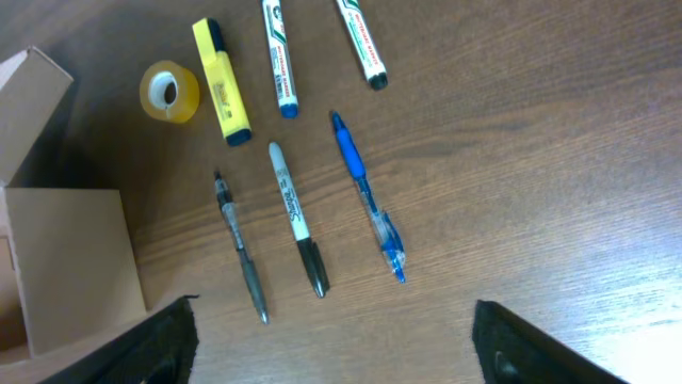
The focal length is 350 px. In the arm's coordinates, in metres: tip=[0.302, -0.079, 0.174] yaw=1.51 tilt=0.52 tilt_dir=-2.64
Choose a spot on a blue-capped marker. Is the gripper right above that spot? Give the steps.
Blue-capped marker: pixel (389, 240)
Going straight down, the gripper lands at: (407, 237)
Gap right in the image ≈ -0.014 m
Gap up in the image ≈ -0.002 m
Image right, in the arm's axes = (cos(yaw), sin(yaw)) = (cos(1.51), sin(1.51)) = (0.061, 0.998)
Image up, in the arm's axes = (-sin(yaw), cos(yaw)) = (-0.998, 0.061)
Move = gap right * image right + gap up * image up = -0.014 * (0.061, 0.998) + (-0.002) * (-0.998, 0.061) = (0.001, -0.014) m
New position = tip + move = (0.302, -0.079) + (0.001, -0.014) = (0.303, -0.093) m
Distance to move = sqrt(0.001^2 + (-0.014)^2) = 0.014 m
Lined up (within 0.02 m)? 0.014 < 0.02, so yes
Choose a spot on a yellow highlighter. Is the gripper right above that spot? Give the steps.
Yellow highlighter: pixel (236, 127)
Going straight down, the gripper lands at: (407, 237)
Gap right in the image ≈ -0.148 m
Gap up in the image ≈ 0.091 m
Image right, in the arm's axes = (cos(yaw), sin(yaw)) = (cos(1.51), sin(1.51)) = (0.061, 0.998)
Image up, in the arm's axes = (-sin(yaw), cos(yaw)) = (-0.998, 0.061)
Move = gap right * image right + gap up * image up = -0.148 * (0.061, 0.998) + 0.091 * (-0.998, 0.061) = (-0.100, -0.142) m
New position = tip + move = (0.302, -0.079) + (-0.100, -0.142) = (0.202, -0.221) m
Distance to move = sqrt((-0.100)^2 + (-0.142)^2) = 0.174 m
Lined up (within 0.02 m)? 0.174 >= 0.02, so no
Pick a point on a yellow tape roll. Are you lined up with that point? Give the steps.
Yellow tape roll: pixel (168, 85)
Going straight down, the gripper lands at: (407, 237)
Gap right in the image ≈ -0.233 m
Gap up in the image ≈ 0.138 m
Image right, in the arm's axes = (cos(yaw), sin(yaw)) = (cos(1.51), sin(1.51)) = (0.061, 0.998)
Image up, in the arm's axes = (-sin(yaw), cos(yaw)) = (-0.998, 0.061)
Move = gap right * image right + gap up * image up = -0.233 * (0.061, 0.998) + 0.138 * (-0.998, 0.061) = (-0.152, -0.224) m
New position = tip + move = (0.302, -0.079) + (-0.152, -0.224) = (0.150, -0.303) m
Distance to move = sqrt((-0.152)^2 + (-0.224)^2) = 0.271 m
Lined up (within 0.02 m)? 0.271 >= 0.02, so no
